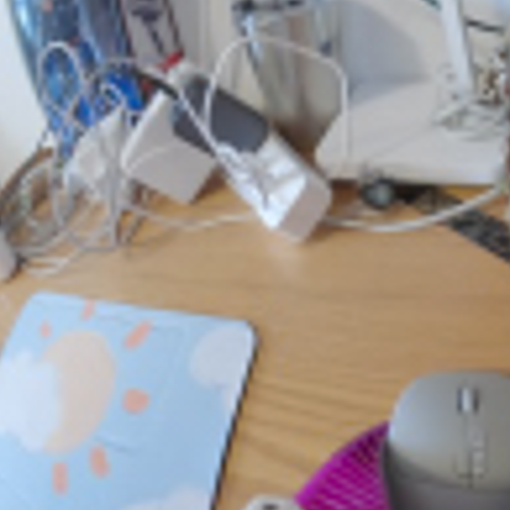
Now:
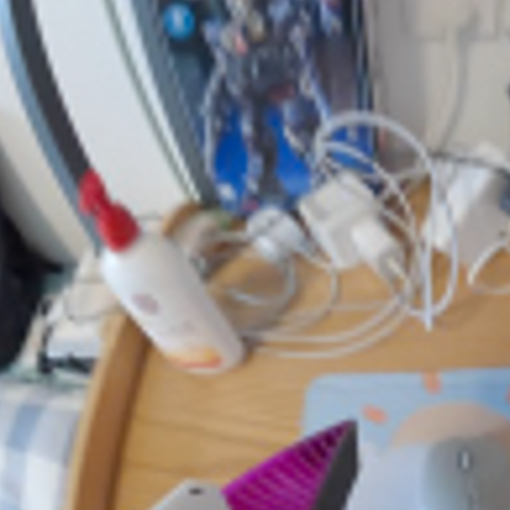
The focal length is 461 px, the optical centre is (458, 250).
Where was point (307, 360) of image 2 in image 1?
[39, 277]
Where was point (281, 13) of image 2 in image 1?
out of view
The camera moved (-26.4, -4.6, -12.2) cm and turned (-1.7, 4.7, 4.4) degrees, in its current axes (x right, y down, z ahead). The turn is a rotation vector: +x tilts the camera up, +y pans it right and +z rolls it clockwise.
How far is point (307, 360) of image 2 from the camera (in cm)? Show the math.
In image 1: (39, 277)
Lens distortion: too large to triangulate
Depth ≈ 36.4 cm
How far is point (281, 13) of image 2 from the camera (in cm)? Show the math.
In image 1: out of view, so can't triangulate
Depth ≈ 31.6 cm
